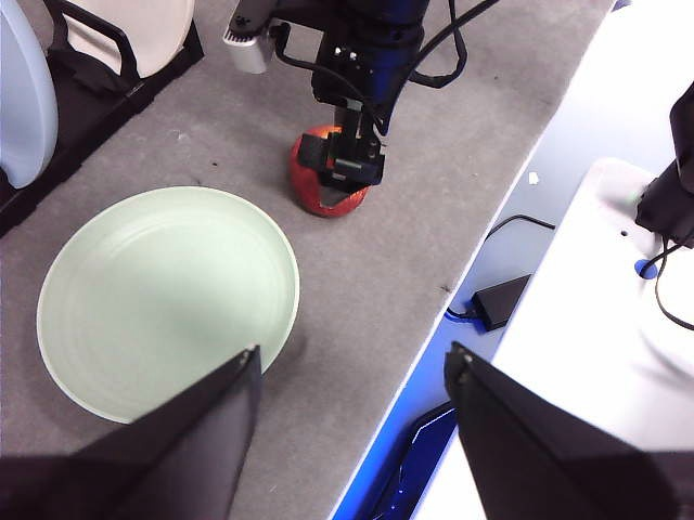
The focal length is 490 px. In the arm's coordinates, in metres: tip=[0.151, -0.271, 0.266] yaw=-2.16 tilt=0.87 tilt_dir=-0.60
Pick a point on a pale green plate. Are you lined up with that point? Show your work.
Pale green plate: pixel (177, 278)
Where the gripper would land, going straight down: (351, 470)
Offset right in the image ≈ -0.147 m
Offset up in the image ≈ 0.150 m
Image right, in the arm's axes = (cos(yaw), sin(yaw)) = (cos(-2.16), sin(-2.16)) = (-0.556, -0.831)
Image up, in the arm's axes = (-sin(yaw), cos(yaw)) = (0.831, -0.556)
Move = offset right · image right + offset up · image up = -0.147 · (-0.556, -0.831) + 0.150 · (0.831, -0.556) = (0.206, 0.039) m
New position = tip + move = (0.151, -0.271) + (0.206, 0.039) = (0.357, -0.232) m
Length of the move = √(0.206² + 0.039²) = 0.210 m
Lined up (within 0.02 m)? 0.210 ≥ 0.02, so no
